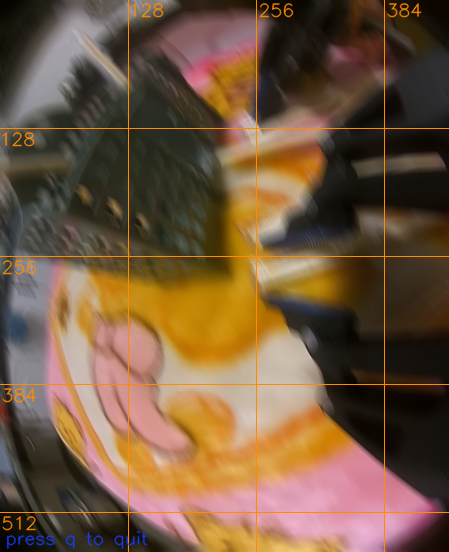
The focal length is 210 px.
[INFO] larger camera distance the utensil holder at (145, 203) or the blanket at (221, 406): the blanket
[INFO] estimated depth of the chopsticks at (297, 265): 11.3 cm
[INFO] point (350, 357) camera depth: 5.7 cm
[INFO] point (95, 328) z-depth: 22.9 cm
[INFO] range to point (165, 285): 17.1 cm
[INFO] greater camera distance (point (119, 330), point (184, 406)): point (119, 330)
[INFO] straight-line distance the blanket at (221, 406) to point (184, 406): 3.3 cm
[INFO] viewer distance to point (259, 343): 11.9 cm
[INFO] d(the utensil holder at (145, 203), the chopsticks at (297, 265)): 8.6 cm
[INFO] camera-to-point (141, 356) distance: 17.2 cm
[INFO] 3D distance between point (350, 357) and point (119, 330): 20.6 cm
